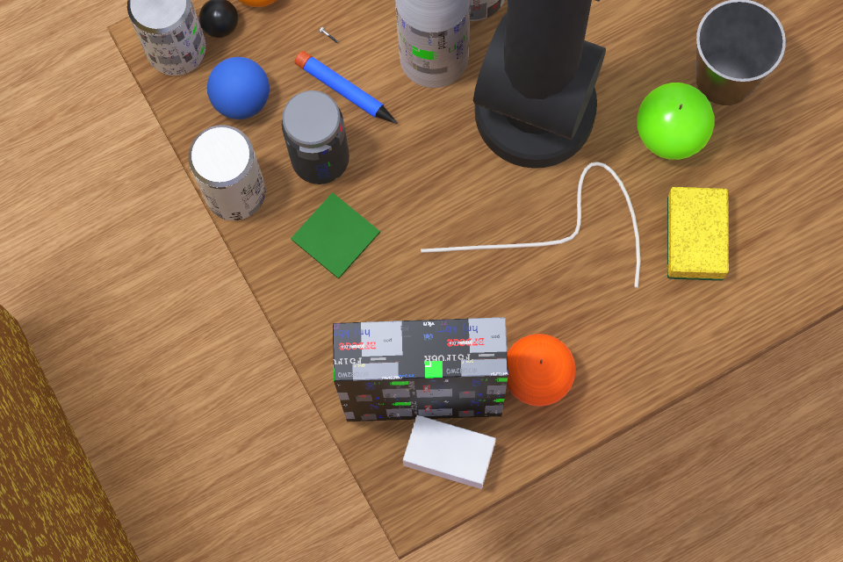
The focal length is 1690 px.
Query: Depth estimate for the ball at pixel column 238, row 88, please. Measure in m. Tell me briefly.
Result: Around 1.78 m.
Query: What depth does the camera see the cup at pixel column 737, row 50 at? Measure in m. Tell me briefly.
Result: Estimated at 1.83 m.
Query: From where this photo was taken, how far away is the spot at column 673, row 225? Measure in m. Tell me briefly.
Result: It's about 1.76 m away.
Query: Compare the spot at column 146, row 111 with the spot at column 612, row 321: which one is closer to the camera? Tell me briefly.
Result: The nearer one is the spot at column 612, row 321.
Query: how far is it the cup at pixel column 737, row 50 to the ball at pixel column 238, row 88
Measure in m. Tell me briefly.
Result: The distance is about 0.54 m.
